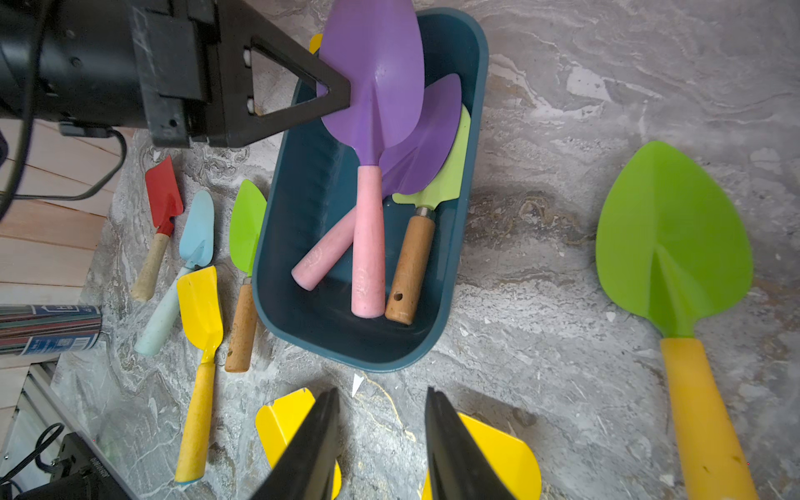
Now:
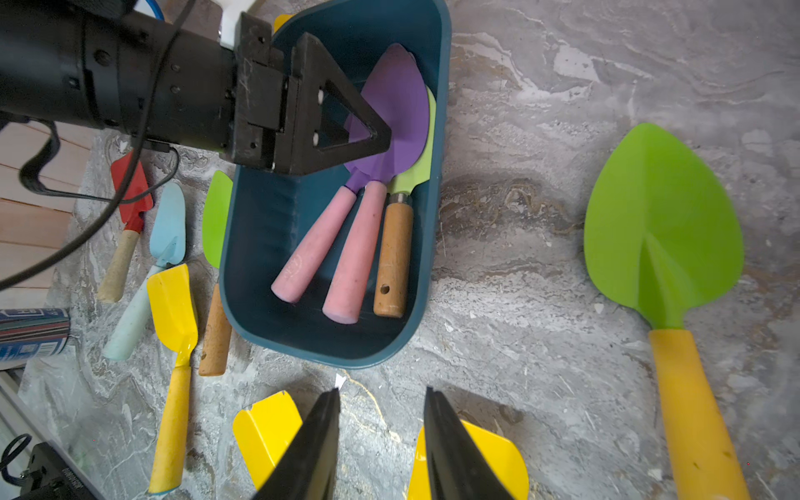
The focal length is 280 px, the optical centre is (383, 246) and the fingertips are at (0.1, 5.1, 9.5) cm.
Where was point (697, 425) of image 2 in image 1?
[707, 430]
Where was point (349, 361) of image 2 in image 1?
[370, 364]
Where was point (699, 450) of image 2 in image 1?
[709, 454]
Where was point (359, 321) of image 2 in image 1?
[378, 324]
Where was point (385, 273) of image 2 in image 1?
[400, 281]
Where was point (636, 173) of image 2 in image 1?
[646, 188]
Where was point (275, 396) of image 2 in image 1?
[295, 393]
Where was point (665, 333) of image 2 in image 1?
[676, 342]
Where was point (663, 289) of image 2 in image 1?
[674, 299]
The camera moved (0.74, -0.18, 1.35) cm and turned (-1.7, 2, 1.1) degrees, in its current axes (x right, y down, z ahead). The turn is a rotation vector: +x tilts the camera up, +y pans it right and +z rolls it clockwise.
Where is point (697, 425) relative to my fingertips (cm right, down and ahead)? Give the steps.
Match in image 1: (707, 430)
Lens distortion: small
With the camera's turn undone = (707, 430) rotated by (1.7, -2, -1.1) degrees = (683, 406)
Disparity in y = 406 - 425 = -19 px
Pixels from centre = 406 - 246 = 160 px
Depth = (focal length * move down - pixels from centre * move ahead) / disparity = (280 * (-0.18) - 160 * 1.35) / (-19) = (-50.4 - 216) / (-19) = -266.4 / (-19) = 14.0 cm
Right of the camera ~ 15.7 cm
Down from the camera ~ 8.3 cm
From the fingertips = (right, down, depth) - fingertips = (15.7, 8.3, 14.0) - (0.1, 5.1, 9.5) = (15.6, 3.2, 4.5) cm
Between the fingers? no
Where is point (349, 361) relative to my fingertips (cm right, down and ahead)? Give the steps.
Match in image 1: (370, 364)
Lens distortion: small
With the camera's turn undone = (370, 364) rotated by (1.7, -2, -1.1) degrees = (363, 355)
Disparity in x = 363 - 349 = 14 px
Pixels from centre = 363 - 383 = -20 px
Depth = (focal length * move right - pixels from centre * move ahead) / disparity = (280 * 0.74 - (-20) * 1.35) / 14 = (207.2 - (-27)) / 14 = 234.2 / 14 = 16.7 cm
Right of the camera ~ -2.0 cm
Down from the camera ~ 6.4 cm
From the fingertips = (right, down, depth) - fingertips = (-2.0, 6.4, 16.7) - (0.1, 5.1, 9.5) = (-2.1, 1.3, 7.2) cm
Between the fingers? no
